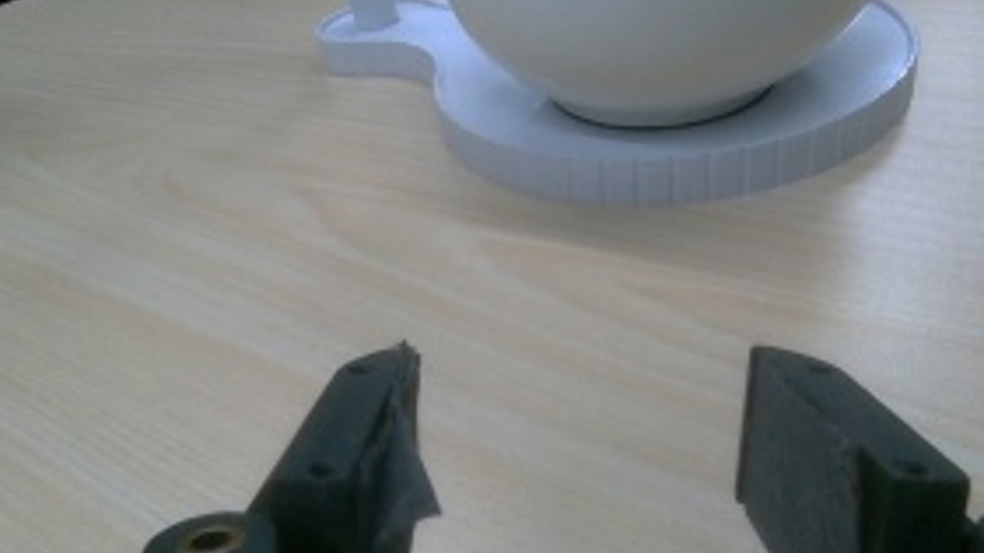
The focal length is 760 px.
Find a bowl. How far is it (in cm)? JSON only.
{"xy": [653, 29], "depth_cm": 18.7}
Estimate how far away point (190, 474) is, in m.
0.17
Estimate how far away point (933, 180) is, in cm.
21.3
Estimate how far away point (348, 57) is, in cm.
33.6
